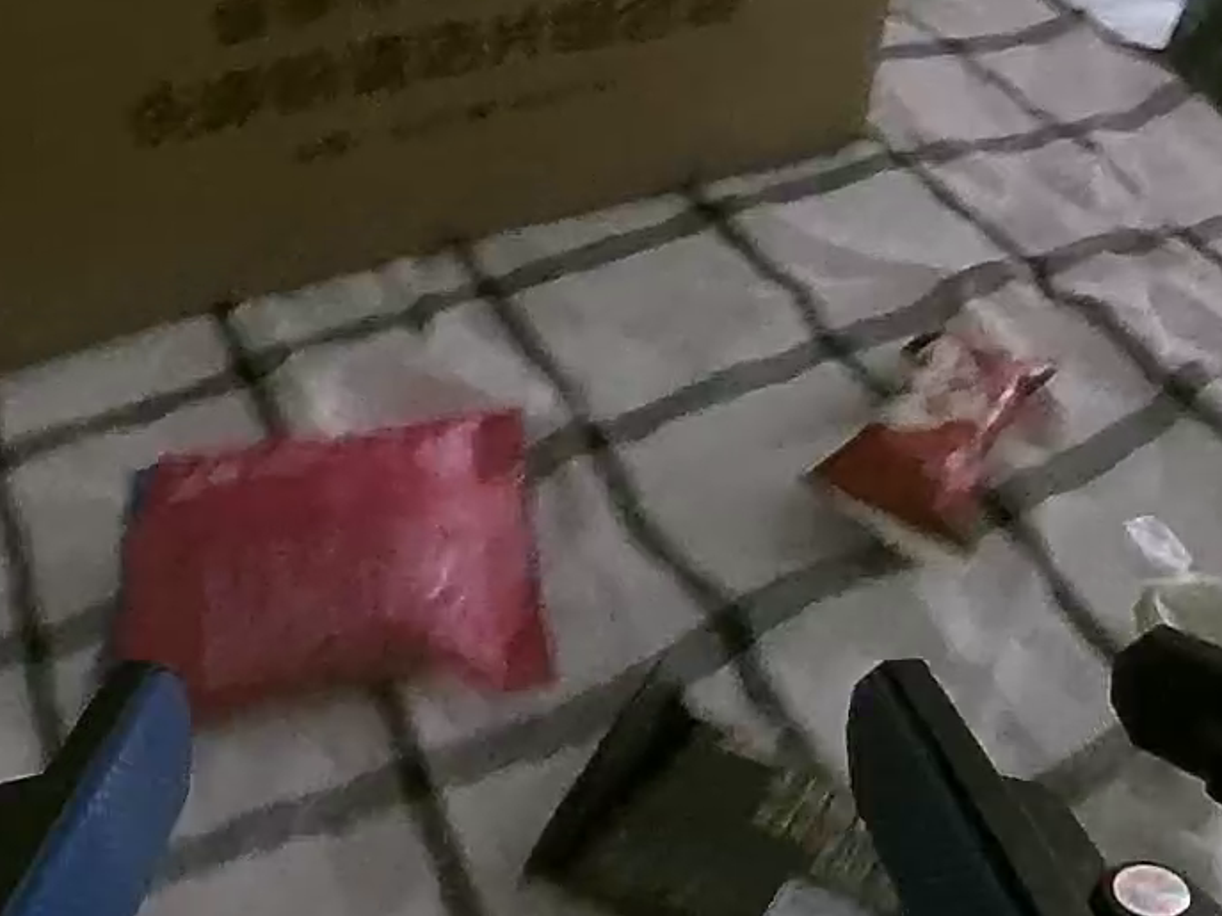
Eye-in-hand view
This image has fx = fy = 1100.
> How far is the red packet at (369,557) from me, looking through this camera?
The range from the camera to the red packet at (369,557) is 6.7 inches.
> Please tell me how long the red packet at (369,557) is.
From one end to the other, the red packet at (369,557) is roughly 2.9 inches.
